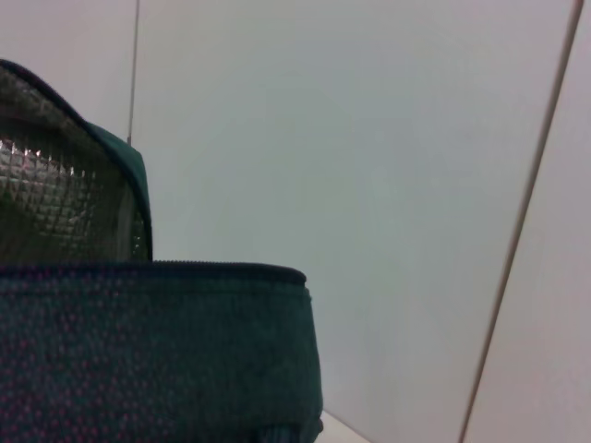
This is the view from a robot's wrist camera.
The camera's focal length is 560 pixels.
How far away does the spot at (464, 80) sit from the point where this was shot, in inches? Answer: About 11 in from the camera.
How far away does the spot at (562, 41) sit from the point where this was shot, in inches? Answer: About 10 in from the camera.
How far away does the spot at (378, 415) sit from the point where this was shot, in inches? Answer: About 14 in from the camera.
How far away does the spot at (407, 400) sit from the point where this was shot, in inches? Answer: About 13 in from the camera.
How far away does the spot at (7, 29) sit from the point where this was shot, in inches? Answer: About 23 in from the camera.
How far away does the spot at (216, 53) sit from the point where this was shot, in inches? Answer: About 15 in from the camera.
